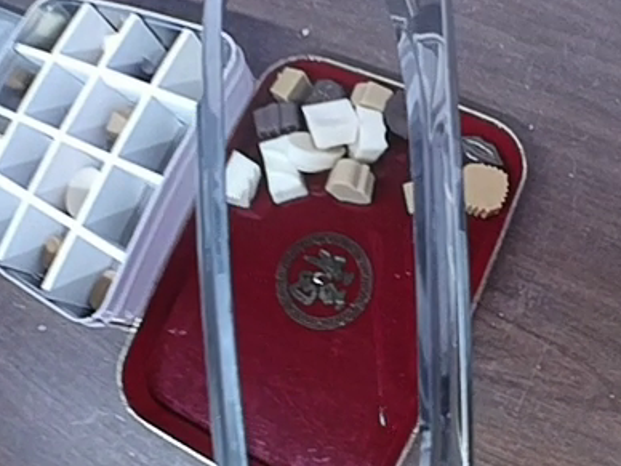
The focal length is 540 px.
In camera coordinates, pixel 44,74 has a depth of 0.324 m.
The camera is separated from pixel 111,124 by 0.329 m.
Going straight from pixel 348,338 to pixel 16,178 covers 0.242 m.
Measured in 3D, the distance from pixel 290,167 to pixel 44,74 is 0.181 m.
